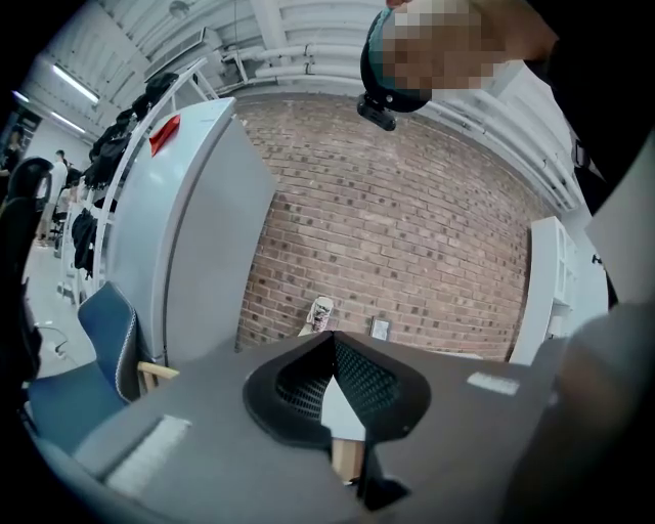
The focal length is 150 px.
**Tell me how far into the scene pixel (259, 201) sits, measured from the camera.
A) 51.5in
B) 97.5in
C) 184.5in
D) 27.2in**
D

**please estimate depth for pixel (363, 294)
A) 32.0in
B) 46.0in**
A

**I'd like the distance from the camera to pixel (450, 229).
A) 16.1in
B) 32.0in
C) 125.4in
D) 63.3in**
B

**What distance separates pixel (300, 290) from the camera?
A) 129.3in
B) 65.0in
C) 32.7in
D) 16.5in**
C

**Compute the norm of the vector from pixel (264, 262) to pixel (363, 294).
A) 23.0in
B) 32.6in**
A

